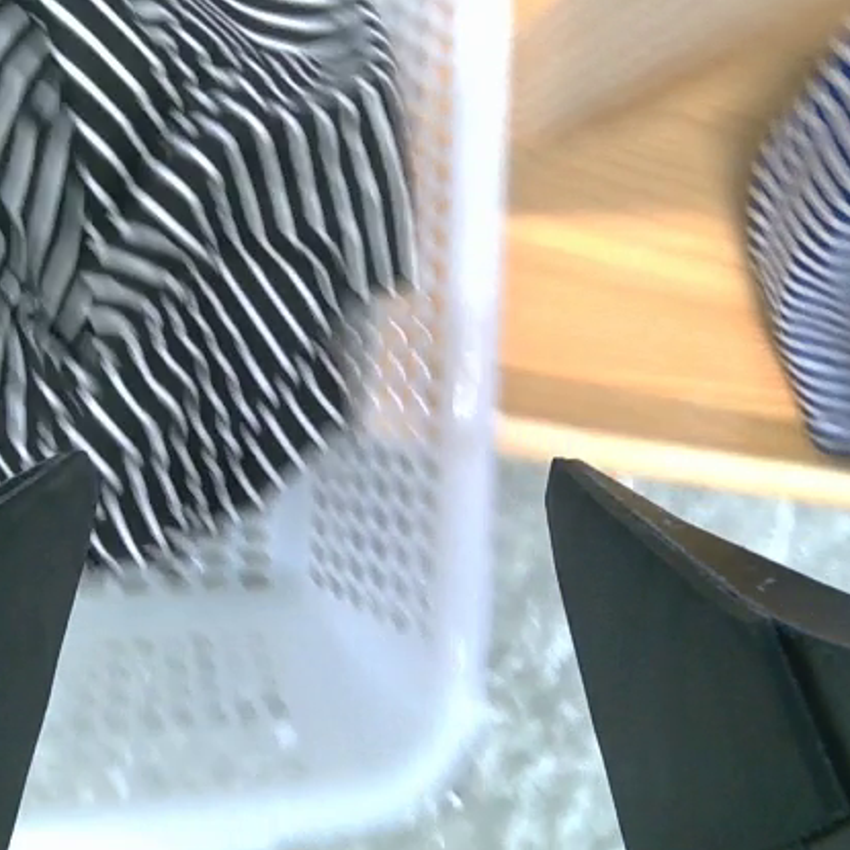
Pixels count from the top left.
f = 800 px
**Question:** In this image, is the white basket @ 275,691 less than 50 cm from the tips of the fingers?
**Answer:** Yes.

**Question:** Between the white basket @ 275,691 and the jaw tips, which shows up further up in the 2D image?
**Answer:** The jaw tips.

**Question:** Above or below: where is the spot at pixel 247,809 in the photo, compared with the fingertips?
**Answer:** Below.

